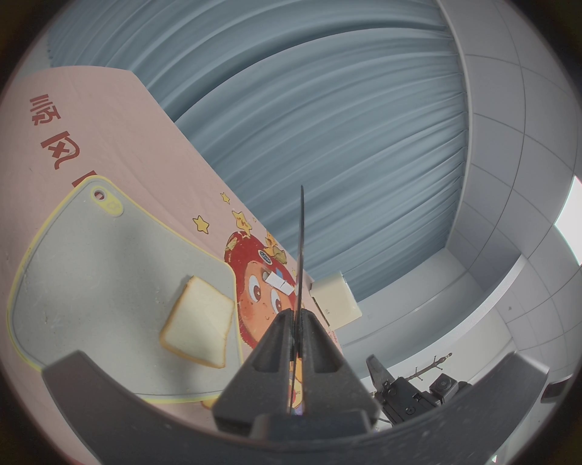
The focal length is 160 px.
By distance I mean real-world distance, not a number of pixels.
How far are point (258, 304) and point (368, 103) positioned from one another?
3.766 feet

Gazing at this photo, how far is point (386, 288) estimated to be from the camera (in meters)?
2.411

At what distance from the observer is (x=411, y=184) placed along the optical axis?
3.790ft

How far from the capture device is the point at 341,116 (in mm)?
760

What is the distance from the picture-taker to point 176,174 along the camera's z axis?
0.255 meters

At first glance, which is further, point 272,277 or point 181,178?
point 272,277

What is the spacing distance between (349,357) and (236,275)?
2.826 m

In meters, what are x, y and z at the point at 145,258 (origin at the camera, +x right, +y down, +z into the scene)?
(-0.176, 0.032, 0.148)

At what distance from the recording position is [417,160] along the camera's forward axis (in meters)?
1.011

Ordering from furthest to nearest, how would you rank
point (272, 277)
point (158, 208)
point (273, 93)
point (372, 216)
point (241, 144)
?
point (372, 216), point (241, 144), point (273, 93), point (272, 277), point (158, 208)

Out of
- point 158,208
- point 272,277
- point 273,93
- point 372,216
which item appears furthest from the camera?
point 372,216

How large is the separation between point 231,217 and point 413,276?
3.110m

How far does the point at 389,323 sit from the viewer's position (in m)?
2.072

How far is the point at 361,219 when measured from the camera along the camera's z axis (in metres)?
1.301

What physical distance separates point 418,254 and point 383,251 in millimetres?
973

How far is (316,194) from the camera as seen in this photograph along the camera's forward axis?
107.4cm

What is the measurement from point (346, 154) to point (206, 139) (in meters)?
0.833

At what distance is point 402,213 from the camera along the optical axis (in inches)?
53.37

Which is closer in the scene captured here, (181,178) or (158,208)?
(158,208)

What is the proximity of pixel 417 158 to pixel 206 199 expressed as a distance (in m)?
1.505

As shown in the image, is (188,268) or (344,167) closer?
(188,268)

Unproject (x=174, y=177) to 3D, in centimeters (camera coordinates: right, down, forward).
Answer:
(-21.9, -10.4, 24.7)

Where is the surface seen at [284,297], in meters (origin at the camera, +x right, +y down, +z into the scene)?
(-0.017, 0.180, 0.415)
